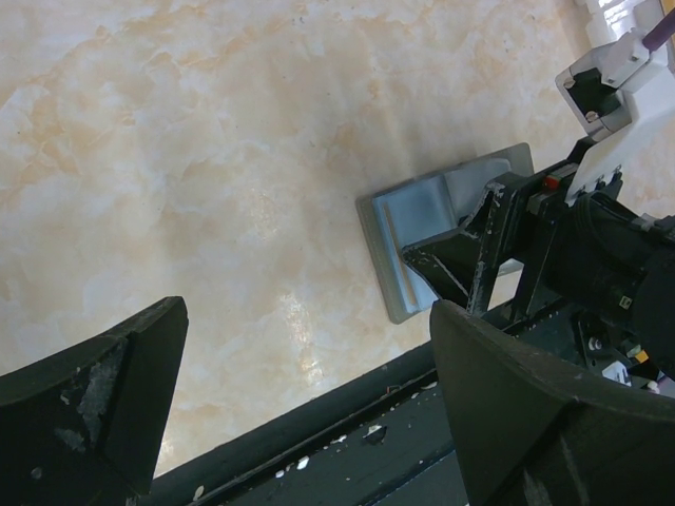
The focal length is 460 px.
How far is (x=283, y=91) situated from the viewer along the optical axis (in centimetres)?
31.6

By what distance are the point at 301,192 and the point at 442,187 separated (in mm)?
120

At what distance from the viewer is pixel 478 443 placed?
10.9 cm

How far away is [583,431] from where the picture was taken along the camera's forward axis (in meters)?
0.07

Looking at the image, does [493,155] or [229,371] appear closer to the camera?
[229,371]

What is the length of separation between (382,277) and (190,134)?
0.570ft

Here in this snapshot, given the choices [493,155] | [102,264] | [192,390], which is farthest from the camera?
[493,155]

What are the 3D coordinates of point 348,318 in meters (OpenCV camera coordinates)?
(0.008, 0.050, 0.346)

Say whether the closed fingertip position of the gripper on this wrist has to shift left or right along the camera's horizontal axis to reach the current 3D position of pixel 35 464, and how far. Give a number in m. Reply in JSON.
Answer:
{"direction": "left", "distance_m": 0.035}

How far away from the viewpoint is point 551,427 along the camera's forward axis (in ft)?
0.26

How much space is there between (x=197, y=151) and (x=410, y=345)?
0.733ft

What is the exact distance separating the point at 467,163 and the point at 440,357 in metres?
0.28

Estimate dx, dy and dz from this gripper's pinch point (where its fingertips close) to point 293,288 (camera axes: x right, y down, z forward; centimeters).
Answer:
(-2.1, 0.6, 17.4)

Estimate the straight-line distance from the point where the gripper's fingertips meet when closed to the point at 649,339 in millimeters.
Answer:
144

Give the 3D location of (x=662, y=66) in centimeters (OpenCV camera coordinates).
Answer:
(15.3, -8.8, 22.4)

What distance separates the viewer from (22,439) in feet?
0.21

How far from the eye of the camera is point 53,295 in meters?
0.25

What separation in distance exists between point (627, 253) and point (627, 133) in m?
0.06

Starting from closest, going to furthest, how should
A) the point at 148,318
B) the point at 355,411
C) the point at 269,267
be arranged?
the point at 148,318
the point at 269,267
the point at 355,411

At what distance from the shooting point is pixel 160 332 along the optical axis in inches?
4.84

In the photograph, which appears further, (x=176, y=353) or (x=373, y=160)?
(x=373, y=160)

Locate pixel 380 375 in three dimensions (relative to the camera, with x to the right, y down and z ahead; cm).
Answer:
(3.3, 9.7, 36.4)

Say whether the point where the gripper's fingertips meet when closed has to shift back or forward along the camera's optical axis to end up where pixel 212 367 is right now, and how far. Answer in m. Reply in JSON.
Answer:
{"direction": "forward", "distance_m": 0.144}

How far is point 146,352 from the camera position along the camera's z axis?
0.11 m

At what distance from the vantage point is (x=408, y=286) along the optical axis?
1.180 ft

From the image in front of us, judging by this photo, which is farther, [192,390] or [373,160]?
[373,160]

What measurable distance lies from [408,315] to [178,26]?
10.32 inches
